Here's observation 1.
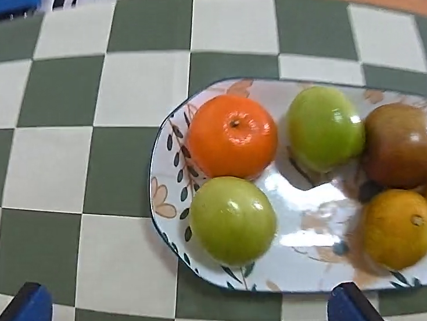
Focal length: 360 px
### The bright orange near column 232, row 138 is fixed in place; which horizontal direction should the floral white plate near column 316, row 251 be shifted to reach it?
left

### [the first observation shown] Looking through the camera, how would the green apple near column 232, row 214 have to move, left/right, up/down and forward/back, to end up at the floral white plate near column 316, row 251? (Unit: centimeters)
right by 6.9 centimeters, down by 3.2 centimeters and forward by 4.2 centimeters

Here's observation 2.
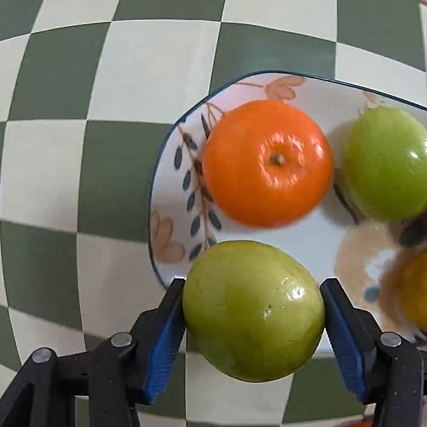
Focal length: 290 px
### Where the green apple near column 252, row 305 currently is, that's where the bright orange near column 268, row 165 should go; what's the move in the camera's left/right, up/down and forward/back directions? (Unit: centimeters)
left by 0.6 centimeters, down by 4.8 centimeters and back by 2.8 centimeters

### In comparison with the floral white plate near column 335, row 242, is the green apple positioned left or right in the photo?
left

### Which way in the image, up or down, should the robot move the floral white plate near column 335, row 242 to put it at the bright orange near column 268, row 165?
up

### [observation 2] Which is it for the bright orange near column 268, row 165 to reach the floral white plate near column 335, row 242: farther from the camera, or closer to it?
farther

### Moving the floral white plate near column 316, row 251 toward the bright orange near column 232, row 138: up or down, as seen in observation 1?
up

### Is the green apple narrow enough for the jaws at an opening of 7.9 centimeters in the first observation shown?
yes

